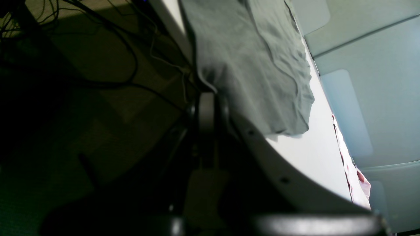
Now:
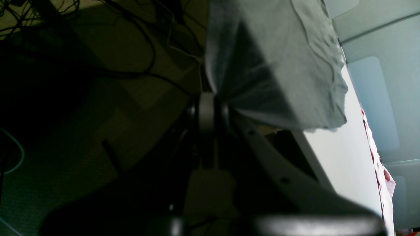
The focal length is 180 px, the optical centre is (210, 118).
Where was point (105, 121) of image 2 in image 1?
[83, 133]
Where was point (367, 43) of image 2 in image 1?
[337, 57]
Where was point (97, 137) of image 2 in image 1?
[74, 150]
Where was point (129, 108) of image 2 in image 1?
[109, 118]
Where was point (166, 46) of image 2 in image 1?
[148, 56]
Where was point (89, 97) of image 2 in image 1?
[66, 108]
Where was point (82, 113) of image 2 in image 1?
[58, 124]
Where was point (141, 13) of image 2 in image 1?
[123, 24]
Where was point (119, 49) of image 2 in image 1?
[100, 58]
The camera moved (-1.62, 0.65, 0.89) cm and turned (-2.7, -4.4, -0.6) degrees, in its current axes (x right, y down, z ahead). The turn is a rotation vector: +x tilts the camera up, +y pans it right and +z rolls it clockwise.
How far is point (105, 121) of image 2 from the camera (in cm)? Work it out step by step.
In image 1: (83, 133)
Lens distortion: small
Without the rotation = (83, 133) rotated by (2.7, 4.4, 0.6) degrees = (103, 123)
Shift in x = 103 − 105 = -2 px, too small to triangulate
Estimated depth ≈ 68.7 cm
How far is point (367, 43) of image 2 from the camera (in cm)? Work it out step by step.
In image 1: (337, 57)
Lens distortion: small
Without the rotation = (337, 57) rotated by (2.7, 4.4, 0.6) degrees = (362, 45)
Shift in x = 362 − 367 = -5 px, too small to triangulate
Estimated depth ≈ 69.0 cm
